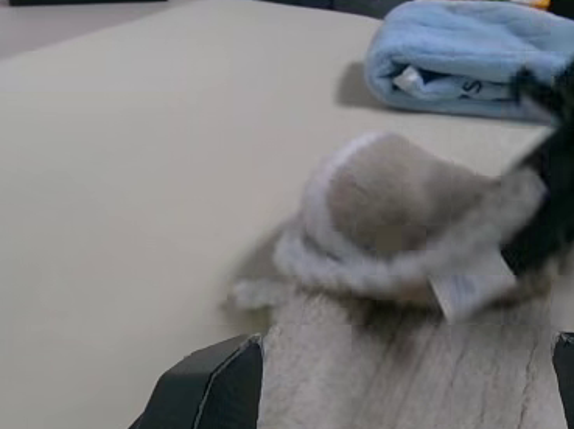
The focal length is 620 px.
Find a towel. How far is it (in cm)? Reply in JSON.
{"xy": [442, 55], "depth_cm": 42.3}
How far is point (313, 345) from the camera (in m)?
0.193
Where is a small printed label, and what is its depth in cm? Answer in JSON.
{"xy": [484, 280], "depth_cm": 20.2}
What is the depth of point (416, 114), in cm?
44.0
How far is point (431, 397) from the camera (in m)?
0.190
